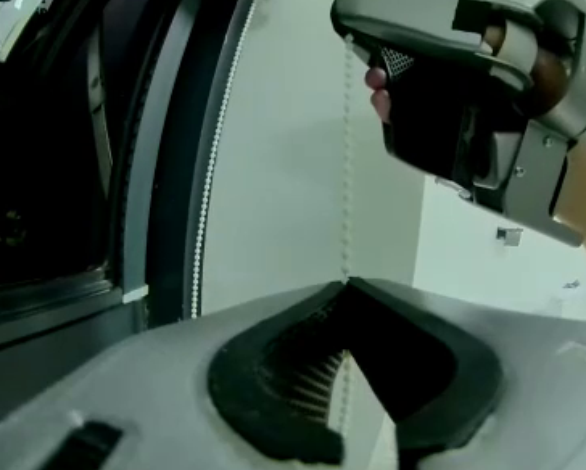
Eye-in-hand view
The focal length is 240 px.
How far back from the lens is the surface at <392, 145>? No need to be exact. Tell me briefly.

About 0.14 m from the camera.

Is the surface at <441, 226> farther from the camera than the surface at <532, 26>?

yes

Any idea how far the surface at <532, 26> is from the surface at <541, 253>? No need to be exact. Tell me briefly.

Somewhere around 2.15 m.

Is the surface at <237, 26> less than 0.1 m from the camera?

no

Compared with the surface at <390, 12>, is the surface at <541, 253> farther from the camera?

yes

